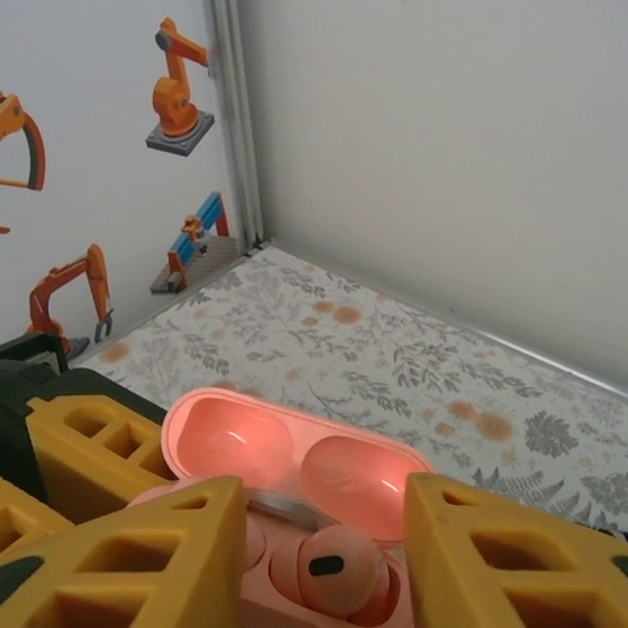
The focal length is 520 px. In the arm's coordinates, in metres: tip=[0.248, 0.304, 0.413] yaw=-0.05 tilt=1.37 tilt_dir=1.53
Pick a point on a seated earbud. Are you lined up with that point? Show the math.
Seated earbud: at (334, 567)
Where the gripper would land if it went straight down: (326, 523)
Gap right in the picture ≈ 0.001 m
Gap up in the picture ≈ -0.008 m
Picture right, in the arm's axes = (cos(yaw), sin(yaw)) = (cos(-0.05), sin(-0.05)) = (0.999, -0.050)
Picture up, in the arm's axes = (-sin(yaw), cos(yaw)) = (0.050, 0.999)
Move = gap right × picture right + gap up × picture up = 0.001 × (0.999, -0.050) + (-0.008) × (0.050, 0.999) = (0.001, -0.008) m
Target = tip + move = (0.248, 0.304) + (0.001, -0.008) = (0.249, 0.296) m
Distance to move = √(0.001² + (-0.008)²) = 0.008 m
Lined up (within 0.02 m)? 0.008 < 0.02, so yes
